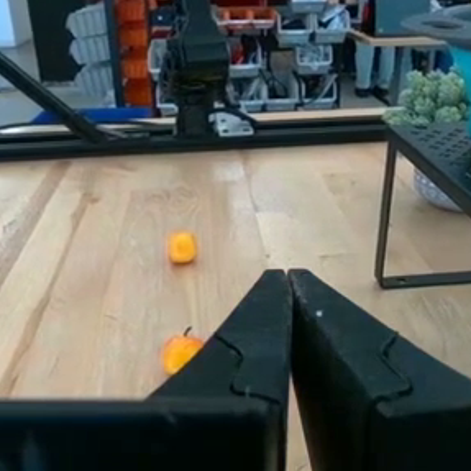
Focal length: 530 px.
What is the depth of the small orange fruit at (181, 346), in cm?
34.9
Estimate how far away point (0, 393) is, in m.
0.348
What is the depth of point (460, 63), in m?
0.298
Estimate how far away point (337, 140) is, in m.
0.783
